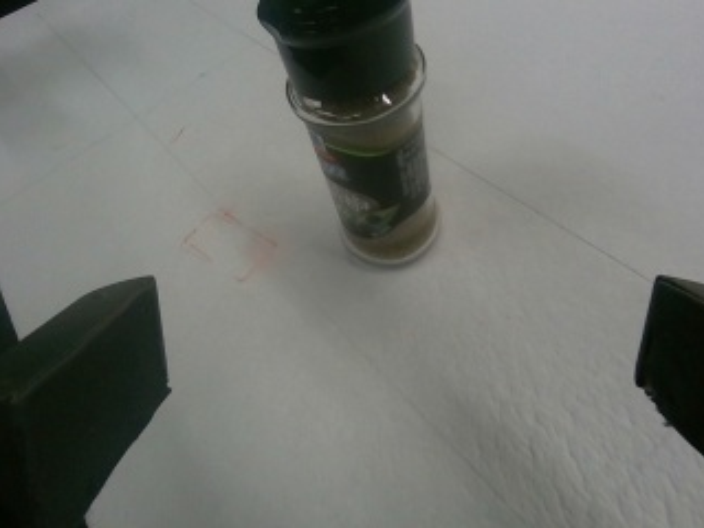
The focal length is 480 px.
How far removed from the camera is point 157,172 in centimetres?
26.0

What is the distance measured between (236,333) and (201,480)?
0.055 meters

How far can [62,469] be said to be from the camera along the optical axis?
62 mm

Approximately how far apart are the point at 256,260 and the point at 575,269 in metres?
0.131

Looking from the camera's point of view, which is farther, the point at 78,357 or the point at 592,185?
the point at 592,185

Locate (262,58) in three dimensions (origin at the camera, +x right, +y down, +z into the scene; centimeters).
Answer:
(-5.6, -13.0, 30.3)

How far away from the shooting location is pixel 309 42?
0.381 feet

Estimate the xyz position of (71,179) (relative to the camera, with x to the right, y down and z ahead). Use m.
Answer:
(-0.160, -0.048, 0.272)

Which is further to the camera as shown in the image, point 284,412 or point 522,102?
point 522,102

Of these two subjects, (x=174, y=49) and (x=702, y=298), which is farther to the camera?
(x=174, y=49)

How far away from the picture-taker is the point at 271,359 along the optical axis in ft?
0.602

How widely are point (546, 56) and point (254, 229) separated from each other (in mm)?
178

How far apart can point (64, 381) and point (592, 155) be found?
0.699ft

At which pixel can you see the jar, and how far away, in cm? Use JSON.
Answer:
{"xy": [366, 141], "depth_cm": 13.9}

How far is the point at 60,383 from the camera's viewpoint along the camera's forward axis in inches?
2.43

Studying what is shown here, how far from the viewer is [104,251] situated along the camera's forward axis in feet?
0.769

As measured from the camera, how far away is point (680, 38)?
238 mm

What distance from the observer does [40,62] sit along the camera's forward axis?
0.358m
